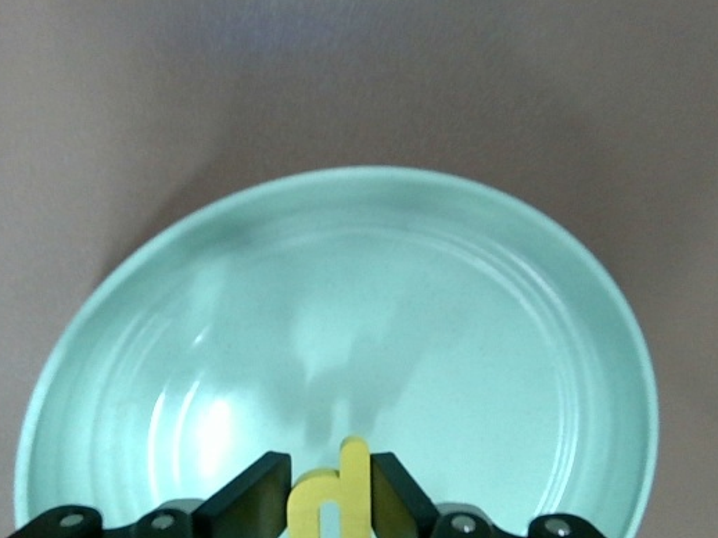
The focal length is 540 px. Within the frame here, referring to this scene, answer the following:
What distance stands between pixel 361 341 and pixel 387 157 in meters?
0.06

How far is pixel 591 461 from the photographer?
0.630ft

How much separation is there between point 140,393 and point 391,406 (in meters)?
0.08

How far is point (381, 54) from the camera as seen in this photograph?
0.17 meters

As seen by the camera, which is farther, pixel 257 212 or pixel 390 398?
pixel 390 398

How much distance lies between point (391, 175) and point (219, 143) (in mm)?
54

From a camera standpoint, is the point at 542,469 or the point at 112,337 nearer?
the point at 112,337

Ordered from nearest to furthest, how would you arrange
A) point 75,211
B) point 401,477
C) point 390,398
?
1. point 401,477
2. point 75,211
3. point 390,398

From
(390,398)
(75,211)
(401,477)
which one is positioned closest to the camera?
(401,477)

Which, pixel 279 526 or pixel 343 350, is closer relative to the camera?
pixel 279 526

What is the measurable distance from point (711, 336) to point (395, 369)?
13.0cm

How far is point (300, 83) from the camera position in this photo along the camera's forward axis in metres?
0.16

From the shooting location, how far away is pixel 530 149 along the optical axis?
0.588 feet

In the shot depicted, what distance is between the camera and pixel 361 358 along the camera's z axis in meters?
0.18

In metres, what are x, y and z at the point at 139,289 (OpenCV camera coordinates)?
(-0.060, 0.006, 0.146)

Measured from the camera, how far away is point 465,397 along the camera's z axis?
0.19 m

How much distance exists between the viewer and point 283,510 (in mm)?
146

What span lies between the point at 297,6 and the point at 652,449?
7.14 inches

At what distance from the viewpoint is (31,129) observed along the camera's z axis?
152mm

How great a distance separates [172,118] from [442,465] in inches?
5.75

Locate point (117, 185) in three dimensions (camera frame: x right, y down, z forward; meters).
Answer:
(-0.071, -0.025, 0.158)

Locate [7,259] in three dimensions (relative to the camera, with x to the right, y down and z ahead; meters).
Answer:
(-0.103, -0.003, 0.157)

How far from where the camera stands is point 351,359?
17.7 centimetres
